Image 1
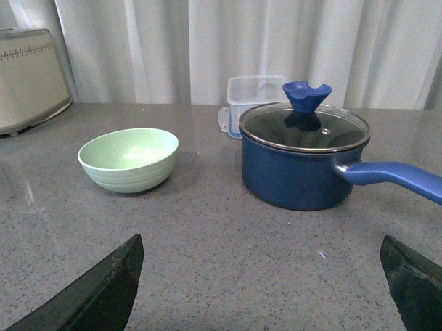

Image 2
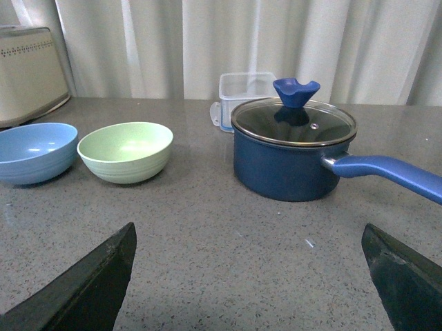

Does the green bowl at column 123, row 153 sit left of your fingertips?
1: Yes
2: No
1: Yes
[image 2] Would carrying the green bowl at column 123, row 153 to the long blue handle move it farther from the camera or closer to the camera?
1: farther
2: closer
2: closer
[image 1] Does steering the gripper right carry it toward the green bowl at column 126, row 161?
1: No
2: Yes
1: No
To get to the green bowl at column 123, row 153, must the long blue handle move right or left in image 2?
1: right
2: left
2: left
